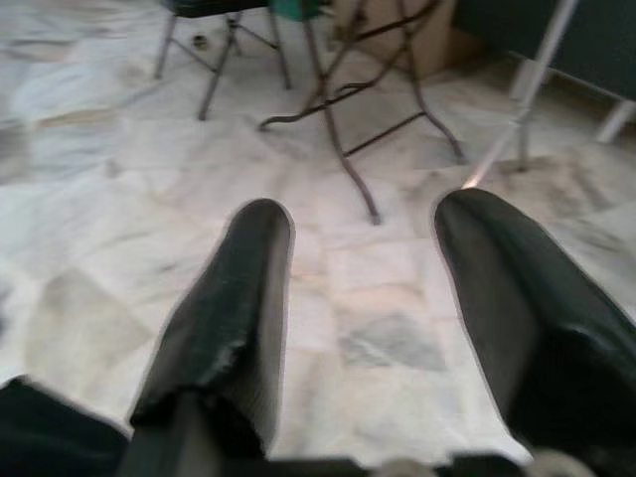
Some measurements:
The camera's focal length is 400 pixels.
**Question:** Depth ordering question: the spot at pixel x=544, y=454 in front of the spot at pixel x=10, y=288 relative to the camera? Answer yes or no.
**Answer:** yes

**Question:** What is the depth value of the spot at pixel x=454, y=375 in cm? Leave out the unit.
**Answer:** 91.7

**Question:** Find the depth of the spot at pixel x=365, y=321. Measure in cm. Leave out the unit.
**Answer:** 99.6

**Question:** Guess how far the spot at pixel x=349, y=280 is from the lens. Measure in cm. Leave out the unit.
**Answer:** 107.0

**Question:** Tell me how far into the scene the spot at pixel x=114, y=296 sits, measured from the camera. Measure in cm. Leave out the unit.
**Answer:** 100.2

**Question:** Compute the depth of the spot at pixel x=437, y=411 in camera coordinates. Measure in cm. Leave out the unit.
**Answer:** 86.4

